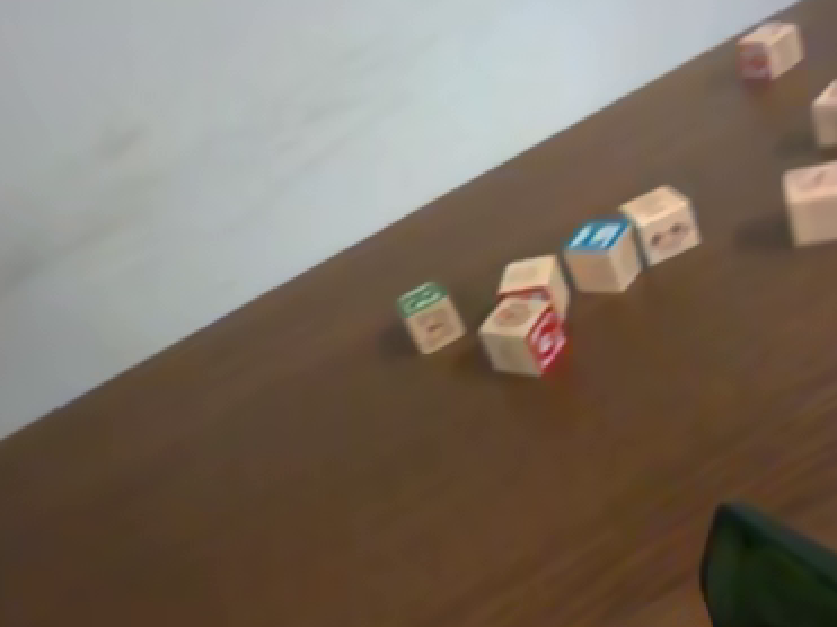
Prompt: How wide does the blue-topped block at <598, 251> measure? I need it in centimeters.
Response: 4.3 centimeters.

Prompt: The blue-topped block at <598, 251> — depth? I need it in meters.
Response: 0.409 meters.

